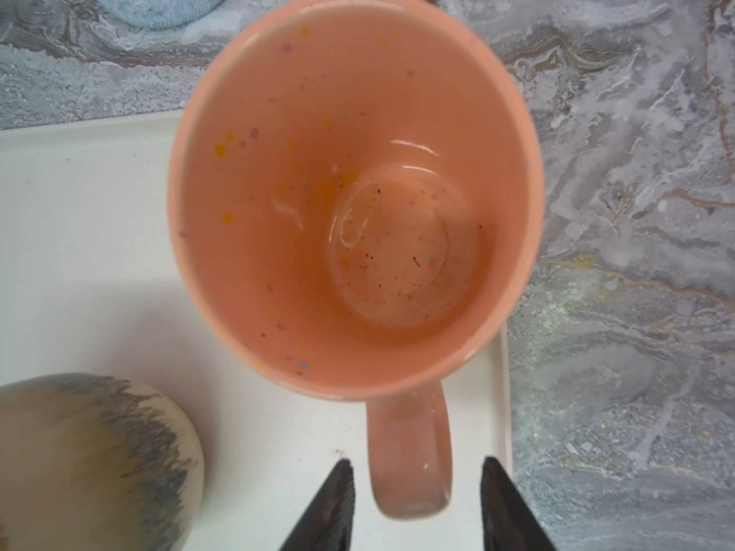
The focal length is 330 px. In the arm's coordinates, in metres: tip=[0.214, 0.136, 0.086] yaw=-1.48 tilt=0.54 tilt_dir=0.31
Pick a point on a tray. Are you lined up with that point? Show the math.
Tray: at (62, 294)
Going straight down, the gripper lands at: (430, 403)
Offset right in the image ≈ -0.210 m
Offset up in the image ≈ 0.052 m
Image right, in the arm's axes = (cos(yaw), sin(yaw)) = (cos(-1.48), sin(-1.48)) = (0.091, -0.996)
Image up, in the arm's axes = (-sin(yaw), cos(yaw)) = (0.996, 0.091)
Move = offset right · image right + offset up · image up = -0.210 · (0.091, -0.996) + 0.052 · (0.996, 0.091) = (0.033, 0.214) m
Target = tip + move = (0.214, 0.136) + (0.033, 0.214) = (0.247, 0.350) m
Distance to move = √(0.033² + 0.214²) = 0.217 m
Lined up (within 0.02 m)? 0.217 ≥ 0.02, so no
